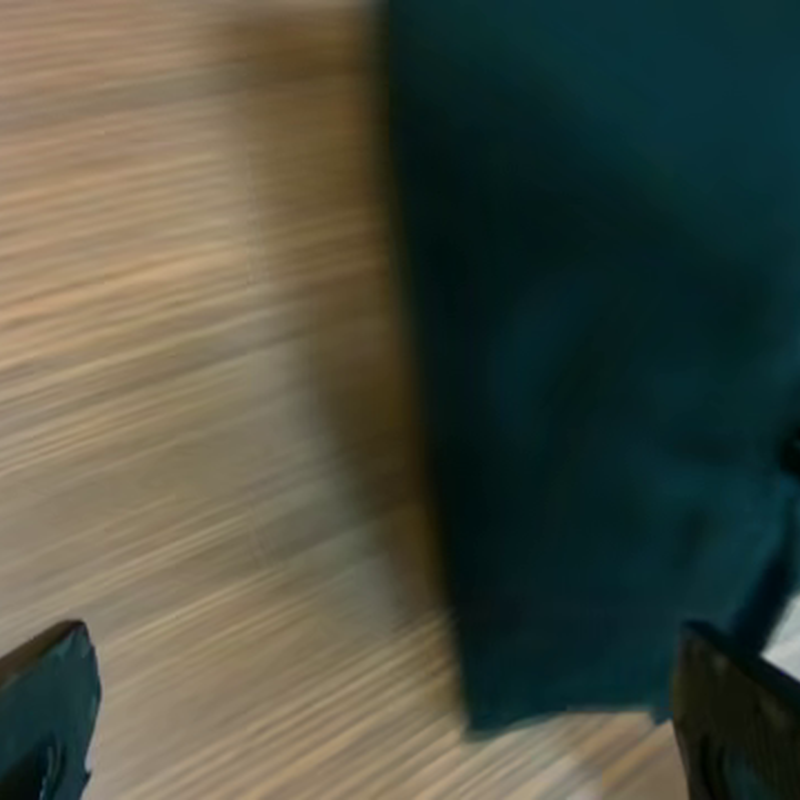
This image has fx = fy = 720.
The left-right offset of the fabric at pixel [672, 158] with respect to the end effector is 11 centimeters to the right.
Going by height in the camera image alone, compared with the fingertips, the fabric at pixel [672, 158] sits higher.
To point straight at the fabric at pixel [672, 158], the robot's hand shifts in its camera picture up.
